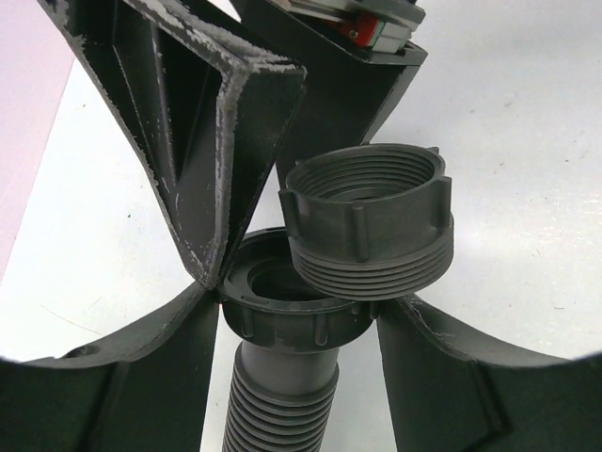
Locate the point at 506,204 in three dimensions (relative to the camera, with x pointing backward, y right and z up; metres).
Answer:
(-0.213, 0.120, 0.014)

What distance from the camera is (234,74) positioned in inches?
2.58

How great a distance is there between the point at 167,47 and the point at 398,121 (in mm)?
210

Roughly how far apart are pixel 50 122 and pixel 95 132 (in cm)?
11.5

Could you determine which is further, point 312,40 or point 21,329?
point 21,329

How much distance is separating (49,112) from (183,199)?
52.8cm

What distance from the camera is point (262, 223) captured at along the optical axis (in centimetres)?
28.6

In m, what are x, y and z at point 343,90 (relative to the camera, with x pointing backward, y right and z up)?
(-0.135, 0.016, 0.051)

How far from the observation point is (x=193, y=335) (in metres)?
0.106

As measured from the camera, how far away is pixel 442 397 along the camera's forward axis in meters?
0.076

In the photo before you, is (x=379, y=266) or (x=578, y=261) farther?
(x=578, y=261)

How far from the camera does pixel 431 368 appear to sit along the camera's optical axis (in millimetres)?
83

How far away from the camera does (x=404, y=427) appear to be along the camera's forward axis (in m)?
0.104

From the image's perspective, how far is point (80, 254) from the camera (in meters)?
0.398

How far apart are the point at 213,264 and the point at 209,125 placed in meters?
0.041

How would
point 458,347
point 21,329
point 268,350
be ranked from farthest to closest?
point 21,329 → point 268,350 → point 458,347

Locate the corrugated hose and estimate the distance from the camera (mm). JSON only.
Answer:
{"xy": [277, 406], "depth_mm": 133}

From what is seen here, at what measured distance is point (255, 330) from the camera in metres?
0.115
